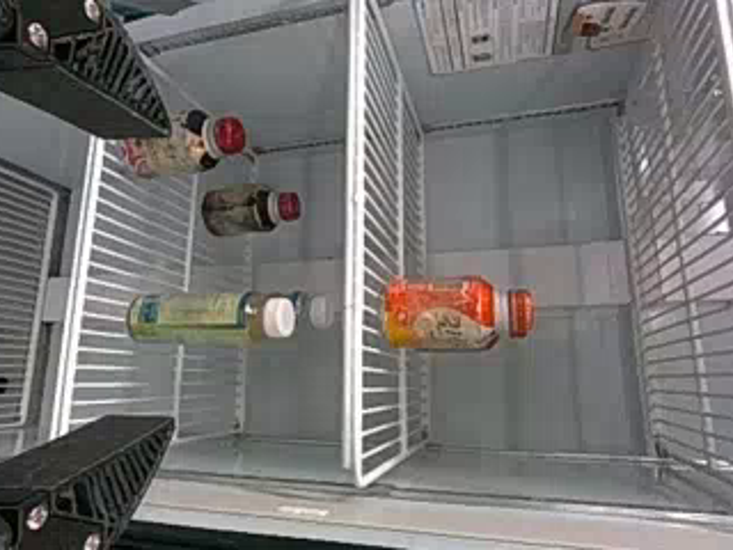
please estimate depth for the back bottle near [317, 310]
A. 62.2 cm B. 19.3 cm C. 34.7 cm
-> A
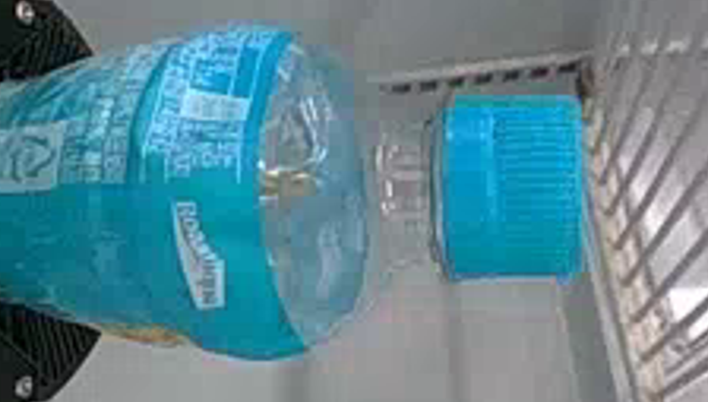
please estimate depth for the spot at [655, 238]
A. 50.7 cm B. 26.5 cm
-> B
